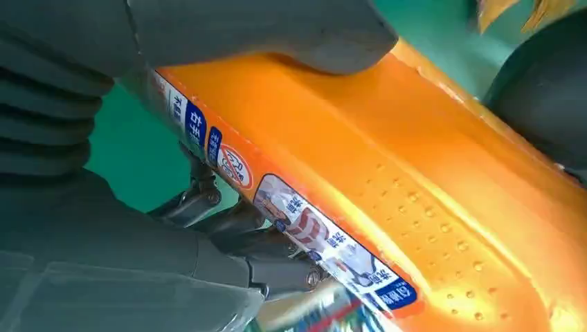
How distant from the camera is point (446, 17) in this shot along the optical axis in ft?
1.125

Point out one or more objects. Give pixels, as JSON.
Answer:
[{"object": "labelled bottle", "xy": [415, 173]}]

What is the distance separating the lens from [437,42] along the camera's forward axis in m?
0.365

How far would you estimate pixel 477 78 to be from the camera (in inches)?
17.66

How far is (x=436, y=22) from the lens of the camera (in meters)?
0.340

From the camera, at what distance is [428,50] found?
0.366m
